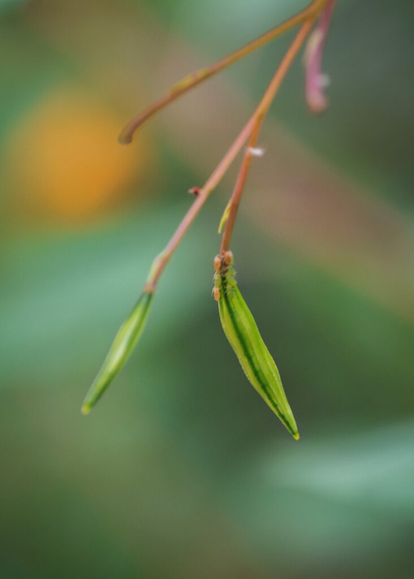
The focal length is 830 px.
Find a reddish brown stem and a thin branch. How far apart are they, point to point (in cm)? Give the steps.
Reddish brown stem: at (258, 127), depth: about 9.1 cm
Thin branch: at (227, 163), depth: about 8.6 cm
Gap across the image: about 0.6 cm
Depth gap = 9.1 - 8.6 = 0.5 cm
Distance = sqrt(gap across the image^2 + depth gap^2) = sqrt(0.6^2 + 0.5^2) = 0.8 cm
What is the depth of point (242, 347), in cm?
8.8
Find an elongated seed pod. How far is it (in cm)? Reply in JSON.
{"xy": [250, 348], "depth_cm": 8.8}
